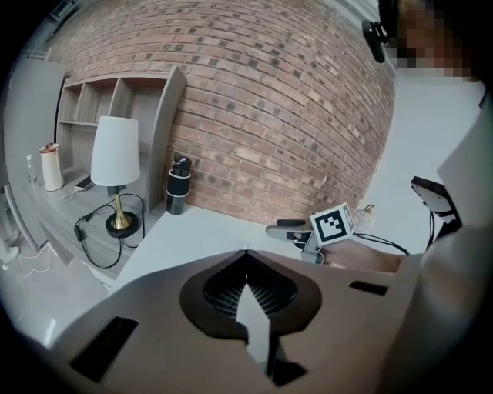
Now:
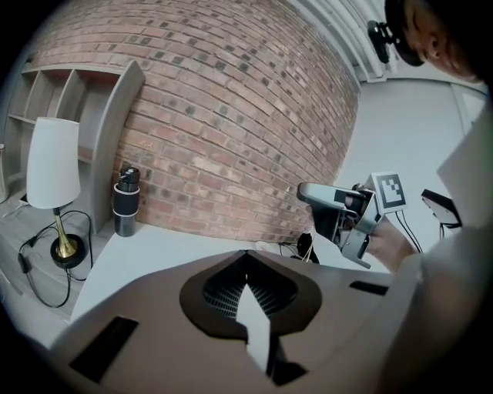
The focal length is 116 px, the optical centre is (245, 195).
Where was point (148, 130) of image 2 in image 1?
[195, 125]
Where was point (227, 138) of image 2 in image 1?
[266, 129]
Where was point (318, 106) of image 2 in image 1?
[352, 94]
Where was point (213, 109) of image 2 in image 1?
[252, 104]
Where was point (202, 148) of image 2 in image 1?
[244, 139]
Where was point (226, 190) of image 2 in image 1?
[264, 177]
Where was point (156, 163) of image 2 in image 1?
[204, 153]
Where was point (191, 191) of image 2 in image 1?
[234, 178]
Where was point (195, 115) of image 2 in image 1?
[235, 110]
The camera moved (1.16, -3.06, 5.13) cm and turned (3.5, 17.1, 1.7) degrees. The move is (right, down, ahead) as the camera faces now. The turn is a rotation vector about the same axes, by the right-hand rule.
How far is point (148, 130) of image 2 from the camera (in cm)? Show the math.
Match in image 1: (195, 125)
Lens distortion: too large to triangulate
Estimated depth ≈ 32.5 cm
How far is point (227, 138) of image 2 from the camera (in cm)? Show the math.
Match in image 1: (266, 129)
Lens distortion: too large to triangulate
Estimated depth ≈ 45.4 cm
